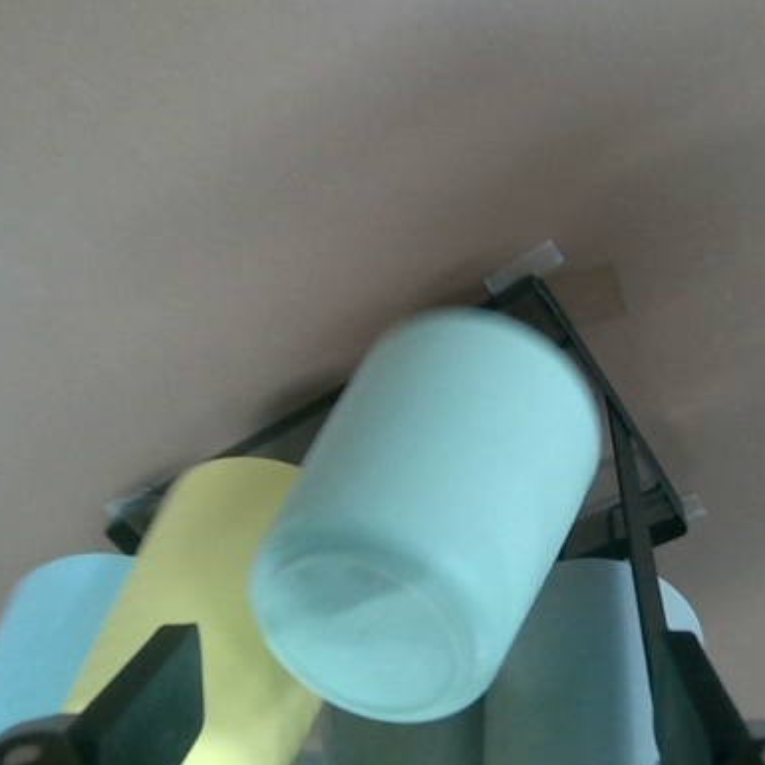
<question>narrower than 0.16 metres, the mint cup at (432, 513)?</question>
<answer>Yes</answer>
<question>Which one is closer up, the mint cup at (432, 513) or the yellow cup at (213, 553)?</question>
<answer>The mint cup is closest.</answer>
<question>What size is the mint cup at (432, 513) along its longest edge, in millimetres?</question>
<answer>Looks like 106 millimetres.</answer>
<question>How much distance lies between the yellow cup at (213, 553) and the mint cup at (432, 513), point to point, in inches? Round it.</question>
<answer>Looks like 3 inches.</answer>
